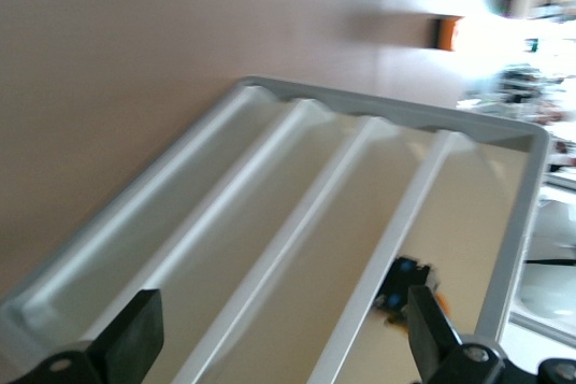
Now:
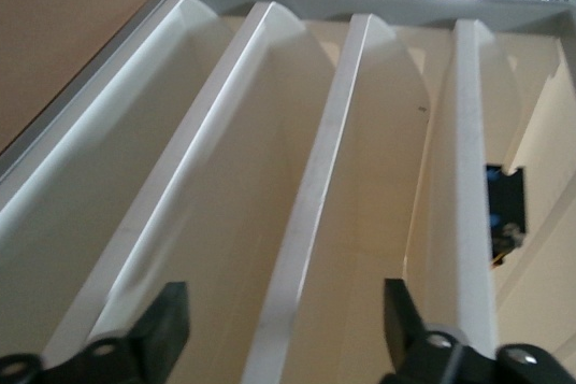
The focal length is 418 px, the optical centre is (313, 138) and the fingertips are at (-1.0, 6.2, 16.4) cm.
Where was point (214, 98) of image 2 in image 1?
[242, 171]
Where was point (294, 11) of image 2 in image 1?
[328, 105]
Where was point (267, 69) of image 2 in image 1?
[301, 146]
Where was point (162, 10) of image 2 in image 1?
[231, 97]
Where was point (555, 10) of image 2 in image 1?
[524, 132]
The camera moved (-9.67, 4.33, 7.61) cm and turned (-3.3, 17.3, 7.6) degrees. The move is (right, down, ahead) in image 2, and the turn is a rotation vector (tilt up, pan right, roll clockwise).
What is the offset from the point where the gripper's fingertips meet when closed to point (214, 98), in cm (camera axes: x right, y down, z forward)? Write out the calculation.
Match in image 1: (242, 171)
Lens distortion: small
With the camera's turn undone = (242, 171) rotated by (3.3, -17.3, -7.6) degrees = (106, 168)
Shift in x = 106 - 214 = -108 px
Pixels from centre = 106 - 313 = -207 px
Depth = (focal length * move right - pixels from centre * move ahead) / shift = (418 * (-9.67) - (-207) * 7.61) / (-108) = (-4042.06 - (-1575.27)) / (-108) = -2466.79 / (-108) = 22.8 cm
Right of the camera = (x - centre x) * depth / focal length = (214 - 313) * 22.8 / 418 = -5.4 cm
Down from the camera = (y - centre y) * depth / focal length = (98 - 138) * 22.8 / 418 = -2.2 cm
From the fingertips = (right, down, depth) - fingertips = (-5.4, -2.2, 22.8) - (-1.0, 6.2, 16.4) = (-4.4, -8.4, 6.4) cm
Would the fingertips close on that exact spot? no
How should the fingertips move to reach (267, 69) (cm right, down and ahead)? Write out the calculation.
Match in image 1: (301, 146)
Lens distortion: small
With the camera's turn undone = (301, 146) rotated by (3.3, -17.3, -7.6) degrees = (169, 132)
Shift in x = 169 - 267 = -98 px
Pixels from centre = 169 - 313 = -144 px
Depth = (focal length * move right - pixels from centre * move ahead) / shift = (418 * (-9.67) - (-144) * 7.61) / (-98) = (-4042.06 - (-1095.84)) / (-98) = -2946.22 / (-98) = 30.1 cm
Right of the camera = (x - centre x) * depth / focal length = (267 - 313) * 30.1 / 418 = -3.3 cm
Down from the camera = (y - centre y) * depth / focal length = (69 - 138) * 30.1 / 418 = -5.0 cm
From the fingertips = (right, down, depth) - fingertips = (-3.3, -5.0, 30.1) - (-1.0, 6.2, 16.4) = (-2.3, -11.2, 13.7) cm
Would the fingertips close on that exact spot? no
